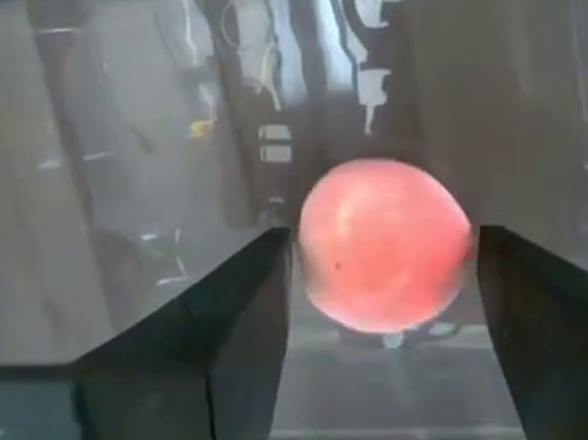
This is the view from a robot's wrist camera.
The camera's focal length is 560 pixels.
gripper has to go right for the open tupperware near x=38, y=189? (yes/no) No
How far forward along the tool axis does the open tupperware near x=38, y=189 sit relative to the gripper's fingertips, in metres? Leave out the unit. 0.031
